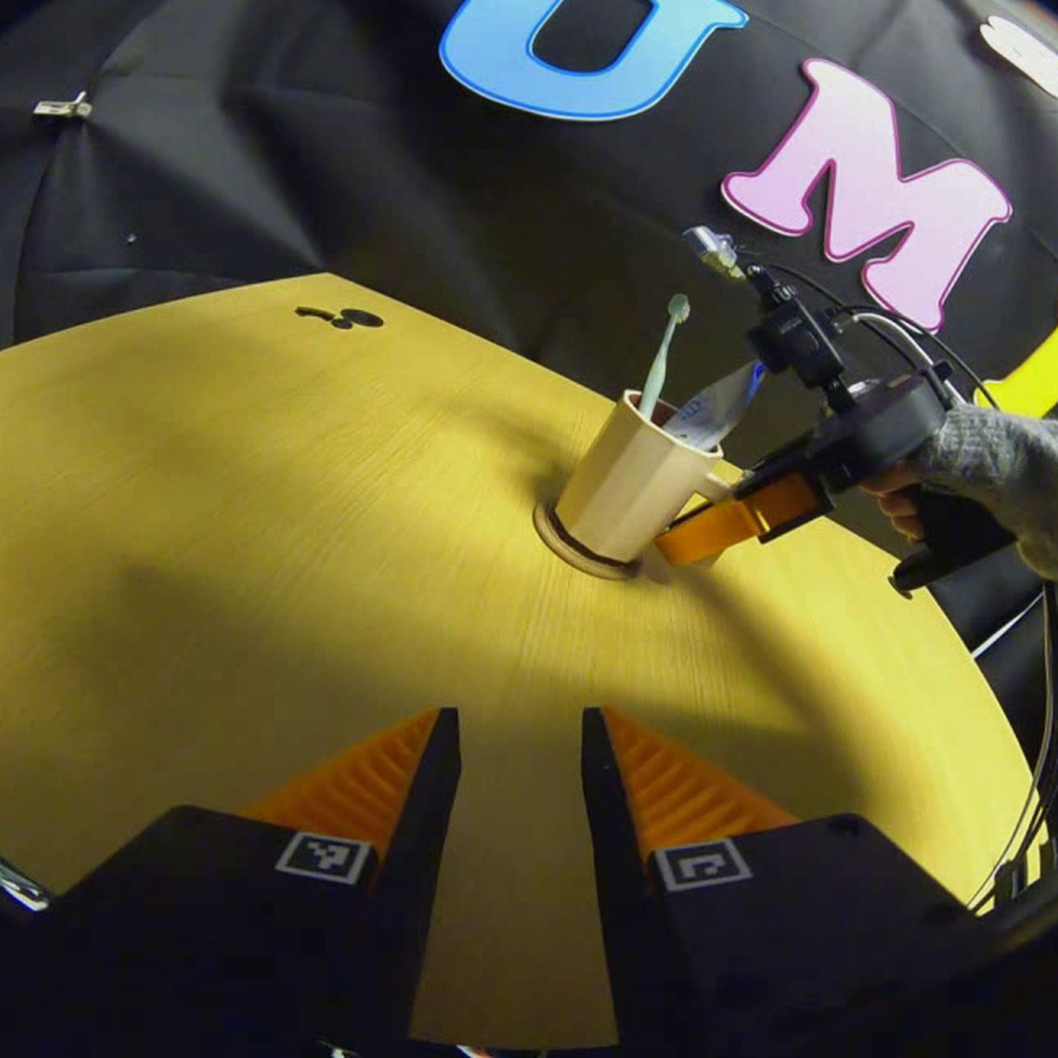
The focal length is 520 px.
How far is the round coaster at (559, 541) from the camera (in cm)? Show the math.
Real size ≈ 8.0 cm
Edge pixels: (535, 519), (629, 577)
Size in pixels = √((629 - 535)² + (577 - 519)²) = 110 px
Distance = focal length × real size / size in pixels = 520 × 8.0 / 110 = 37.8 cm
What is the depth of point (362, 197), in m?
0.542
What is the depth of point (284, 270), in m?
0.601
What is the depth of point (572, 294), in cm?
60.1
